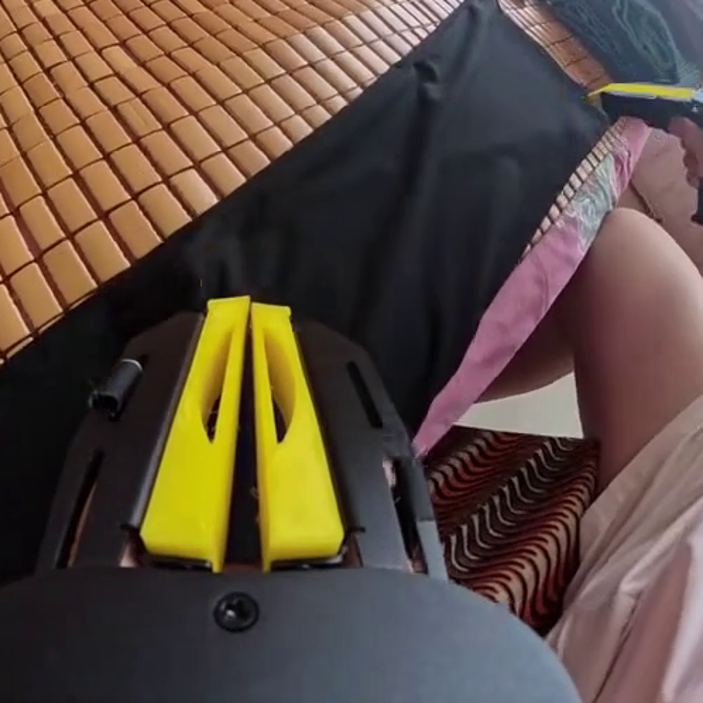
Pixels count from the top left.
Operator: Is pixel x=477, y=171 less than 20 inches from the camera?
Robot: yes
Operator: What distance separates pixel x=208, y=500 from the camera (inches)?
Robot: 2.6
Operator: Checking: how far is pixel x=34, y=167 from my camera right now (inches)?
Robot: 7.0
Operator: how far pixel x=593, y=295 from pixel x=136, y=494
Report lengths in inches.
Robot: 17.3
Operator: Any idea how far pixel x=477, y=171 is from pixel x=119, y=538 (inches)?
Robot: 13.3
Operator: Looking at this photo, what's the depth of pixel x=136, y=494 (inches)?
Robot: 2.5
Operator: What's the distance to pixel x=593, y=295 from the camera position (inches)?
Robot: 15.0
